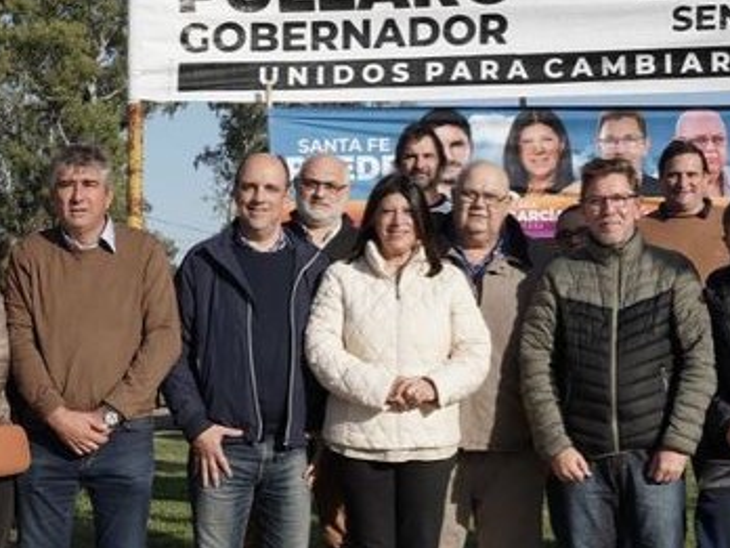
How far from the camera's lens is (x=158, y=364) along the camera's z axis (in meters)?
5.39

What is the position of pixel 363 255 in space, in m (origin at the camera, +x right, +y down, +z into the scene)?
(0.00, -0.07, 5.48)

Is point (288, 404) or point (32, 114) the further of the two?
point (32, 114)

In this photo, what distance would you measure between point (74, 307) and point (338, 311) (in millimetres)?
977

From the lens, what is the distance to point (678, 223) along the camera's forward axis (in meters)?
6.39

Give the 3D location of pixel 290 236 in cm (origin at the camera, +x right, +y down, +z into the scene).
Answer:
(-29, -15, 571)

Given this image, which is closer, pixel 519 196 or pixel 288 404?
pixel 288 404

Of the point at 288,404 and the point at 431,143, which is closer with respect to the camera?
the point at 288,404

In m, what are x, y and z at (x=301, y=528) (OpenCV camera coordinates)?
(-0.24, 0.97, 5.59)

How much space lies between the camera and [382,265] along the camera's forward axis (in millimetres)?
5399

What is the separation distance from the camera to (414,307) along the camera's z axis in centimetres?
531

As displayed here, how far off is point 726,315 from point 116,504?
7.84 feet

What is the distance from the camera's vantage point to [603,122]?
8.07 m

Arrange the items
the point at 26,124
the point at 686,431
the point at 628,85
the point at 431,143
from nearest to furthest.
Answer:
1. the point at 686,431
2. the point at 431,143
3. the point at 628,85
4. the point at 26,124

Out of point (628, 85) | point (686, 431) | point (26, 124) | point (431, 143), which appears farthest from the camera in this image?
point (26, 124)

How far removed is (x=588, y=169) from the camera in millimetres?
5397

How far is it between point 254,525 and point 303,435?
0.62 m

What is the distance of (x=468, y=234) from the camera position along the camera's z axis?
564cm

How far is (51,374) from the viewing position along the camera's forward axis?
17.8 feet

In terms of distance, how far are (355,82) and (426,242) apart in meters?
2.82

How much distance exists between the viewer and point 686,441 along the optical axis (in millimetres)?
5116

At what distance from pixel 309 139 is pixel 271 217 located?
9.10 ft

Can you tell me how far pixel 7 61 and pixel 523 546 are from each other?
2863cm
